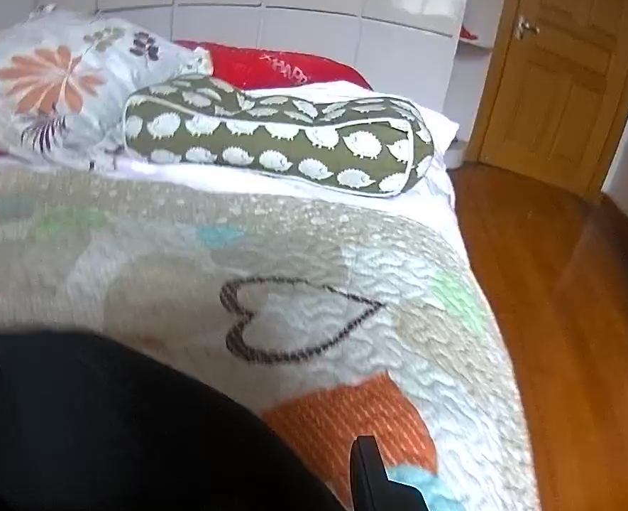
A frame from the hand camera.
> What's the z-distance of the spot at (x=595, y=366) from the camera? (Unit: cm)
112.8cm
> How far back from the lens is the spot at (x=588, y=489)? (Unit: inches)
29.8in
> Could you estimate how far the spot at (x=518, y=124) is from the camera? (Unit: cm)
240.1cm
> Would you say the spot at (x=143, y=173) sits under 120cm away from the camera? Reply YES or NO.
YES
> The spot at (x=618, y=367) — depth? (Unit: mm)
1139mm
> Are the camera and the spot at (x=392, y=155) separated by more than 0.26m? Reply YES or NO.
YES
